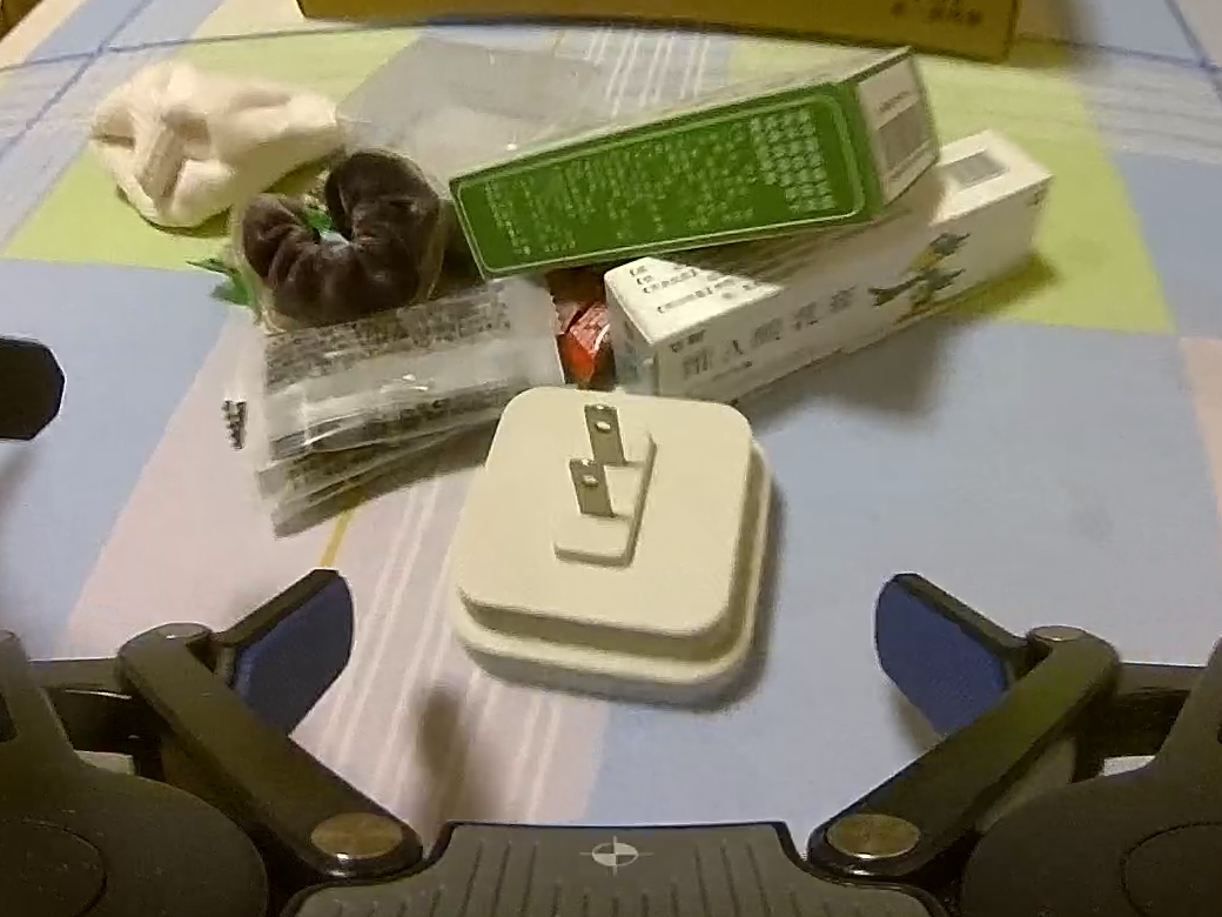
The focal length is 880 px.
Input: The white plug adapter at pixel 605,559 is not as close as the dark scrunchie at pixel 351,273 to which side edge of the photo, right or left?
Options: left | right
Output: left
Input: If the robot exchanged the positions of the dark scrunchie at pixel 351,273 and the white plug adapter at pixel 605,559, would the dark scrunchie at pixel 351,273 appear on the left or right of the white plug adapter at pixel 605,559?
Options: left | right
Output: right
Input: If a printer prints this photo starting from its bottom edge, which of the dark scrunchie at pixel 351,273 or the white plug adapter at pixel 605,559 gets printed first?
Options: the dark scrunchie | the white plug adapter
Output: the white plug adapter
